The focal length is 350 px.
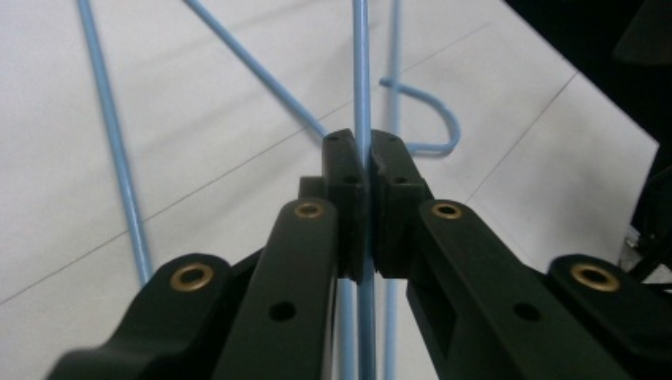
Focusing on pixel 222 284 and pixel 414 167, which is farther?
pixel 414 167

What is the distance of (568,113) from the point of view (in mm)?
305

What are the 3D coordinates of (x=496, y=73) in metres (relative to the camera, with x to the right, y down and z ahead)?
(0.136, -0.099, 0.290)

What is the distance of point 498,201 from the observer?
0.221m

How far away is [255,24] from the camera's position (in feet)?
0.681

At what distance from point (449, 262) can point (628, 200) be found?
30.8 centimetres

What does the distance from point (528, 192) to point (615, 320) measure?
20.6 cm

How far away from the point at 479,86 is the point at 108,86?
24.8cm

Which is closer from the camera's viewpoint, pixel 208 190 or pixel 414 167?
pixel 414 167

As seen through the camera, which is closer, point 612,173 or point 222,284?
point 222,284

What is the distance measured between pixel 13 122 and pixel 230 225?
9.2 centimetres

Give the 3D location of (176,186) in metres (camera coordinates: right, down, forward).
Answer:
(-0.068, -0.002, 0.147)

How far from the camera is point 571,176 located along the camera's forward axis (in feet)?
0.867

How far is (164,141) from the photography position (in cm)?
15.3

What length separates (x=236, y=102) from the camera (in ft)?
0.583

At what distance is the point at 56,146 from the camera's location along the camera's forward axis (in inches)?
5.33

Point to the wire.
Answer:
(362, 65)

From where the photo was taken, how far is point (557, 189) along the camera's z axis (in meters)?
0.250
